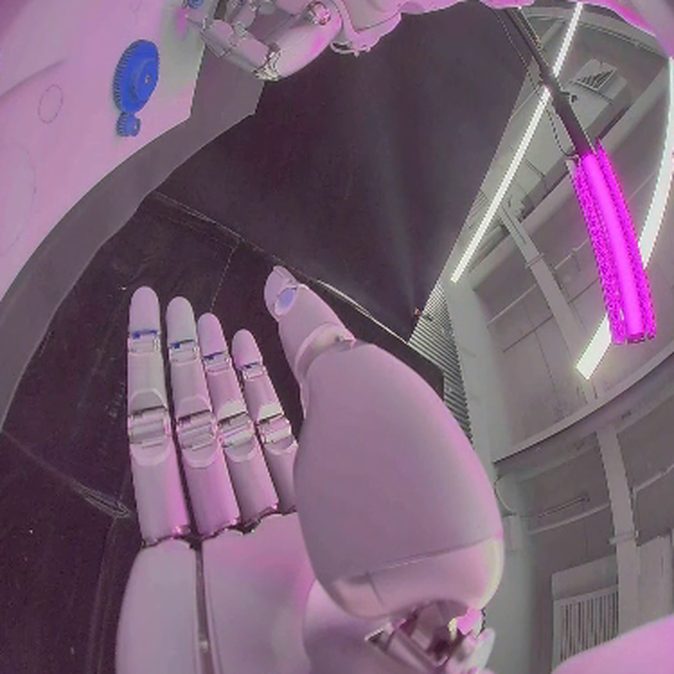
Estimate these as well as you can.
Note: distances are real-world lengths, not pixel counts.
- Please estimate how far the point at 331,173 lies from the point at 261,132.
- My estimate is 28.2 centimeters.
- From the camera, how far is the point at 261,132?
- It's roughly 73.0 centimeters from the lens.
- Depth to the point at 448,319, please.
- The camera is 190.3 centimeters from the point at 448,319.
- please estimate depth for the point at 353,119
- The depth is 76.0 centimeters.
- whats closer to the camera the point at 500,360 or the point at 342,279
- It looks like the point at 342,279 is nearer.
